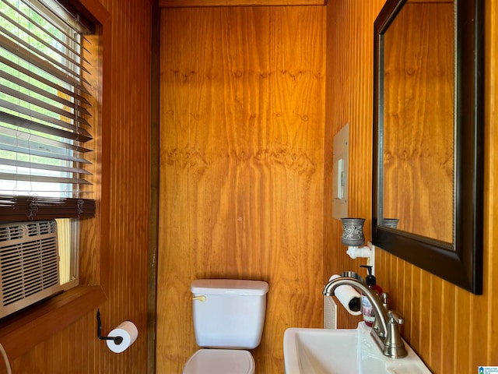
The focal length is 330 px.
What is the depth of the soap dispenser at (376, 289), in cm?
95.0
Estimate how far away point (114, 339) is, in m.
1.377
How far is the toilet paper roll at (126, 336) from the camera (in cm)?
142.1
